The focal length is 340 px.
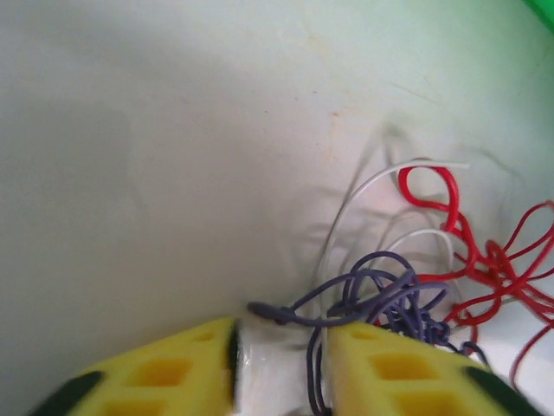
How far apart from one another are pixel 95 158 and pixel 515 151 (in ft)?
0.603

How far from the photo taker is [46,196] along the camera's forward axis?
0.067 metres

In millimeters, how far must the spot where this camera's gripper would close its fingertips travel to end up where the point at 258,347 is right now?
11

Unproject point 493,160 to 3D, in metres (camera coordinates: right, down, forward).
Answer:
(0.101, -0.022, 0.157)

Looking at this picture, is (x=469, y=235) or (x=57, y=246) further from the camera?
(x=469, y=235)

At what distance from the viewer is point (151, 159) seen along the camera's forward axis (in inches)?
3.03

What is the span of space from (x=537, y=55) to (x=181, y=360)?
20.4cm

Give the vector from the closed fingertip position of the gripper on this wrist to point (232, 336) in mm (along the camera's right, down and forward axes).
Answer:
(-12, -4, -11)

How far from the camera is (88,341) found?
75mm

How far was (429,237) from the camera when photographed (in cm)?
13.6

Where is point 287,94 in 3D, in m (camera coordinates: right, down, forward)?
(0.003, -0.031, 0.093)

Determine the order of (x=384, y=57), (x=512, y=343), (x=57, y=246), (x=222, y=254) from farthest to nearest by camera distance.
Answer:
1. (x=512, y=343)
2. (x=384, y=57)
3. (x=222, y=254)
4. (x=57, y=246)

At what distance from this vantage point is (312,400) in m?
0.105

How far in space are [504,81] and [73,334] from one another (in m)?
0.187

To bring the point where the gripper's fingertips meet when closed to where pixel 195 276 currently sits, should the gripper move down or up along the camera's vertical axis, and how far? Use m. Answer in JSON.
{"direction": "up", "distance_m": 0.018}

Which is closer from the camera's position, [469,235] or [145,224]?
[145,224]

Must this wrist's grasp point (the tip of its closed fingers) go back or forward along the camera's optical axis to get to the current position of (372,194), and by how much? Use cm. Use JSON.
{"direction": "forward", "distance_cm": 2.3}

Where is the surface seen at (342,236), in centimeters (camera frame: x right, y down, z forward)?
(2.1, 0.9, 11.2)

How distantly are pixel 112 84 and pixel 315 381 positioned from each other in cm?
9.9

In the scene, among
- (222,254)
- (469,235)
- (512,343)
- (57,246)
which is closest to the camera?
(57,246)

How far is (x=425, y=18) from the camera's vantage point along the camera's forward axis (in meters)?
0.118

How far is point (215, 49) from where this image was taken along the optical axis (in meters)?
0.081

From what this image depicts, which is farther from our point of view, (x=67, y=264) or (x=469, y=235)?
(x=469, y=235)

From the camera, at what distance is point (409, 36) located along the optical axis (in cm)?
11.6

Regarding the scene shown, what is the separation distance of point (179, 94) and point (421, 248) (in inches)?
4.21

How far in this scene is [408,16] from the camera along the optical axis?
114mm
